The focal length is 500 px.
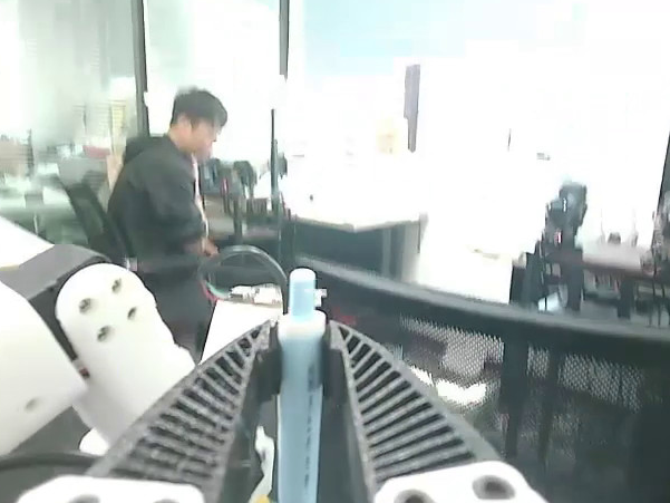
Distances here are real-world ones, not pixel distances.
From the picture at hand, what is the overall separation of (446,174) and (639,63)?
3.372 ft

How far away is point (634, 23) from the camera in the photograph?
2.140 metres

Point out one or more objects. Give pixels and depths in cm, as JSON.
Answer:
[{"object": "pen", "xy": [301, 388], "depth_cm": 13.0}]

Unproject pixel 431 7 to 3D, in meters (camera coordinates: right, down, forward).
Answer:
(0.534, -1.344, 2.787)

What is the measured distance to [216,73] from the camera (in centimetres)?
317.0

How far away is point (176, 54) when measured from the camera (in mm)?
3056

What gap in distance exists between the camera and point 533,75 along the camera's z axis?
8.160 feet

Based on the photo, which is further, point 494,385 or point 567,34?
point 567,34

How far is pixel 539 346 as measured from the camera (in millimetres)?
495

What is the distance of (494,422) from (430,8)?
2734 millimetres

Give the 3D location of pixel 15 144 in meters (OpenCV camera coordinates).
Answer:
(-1.690, -0.566, 2.673)

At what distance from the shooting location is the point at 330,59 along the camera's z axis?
10.579ft

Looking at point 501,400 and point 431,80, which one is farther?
point 431,80

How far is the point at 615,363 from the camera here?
18.06 inches

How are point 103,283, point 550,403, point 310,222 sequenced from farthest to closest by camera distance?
1. point 310,222
2. point 550,403
3. point 103,283

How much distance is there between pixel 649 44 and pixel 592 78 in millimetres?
250

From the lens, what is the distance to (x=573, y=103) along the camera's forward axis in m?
2.352

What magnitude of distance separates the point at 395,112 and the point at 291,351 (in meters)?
3.052
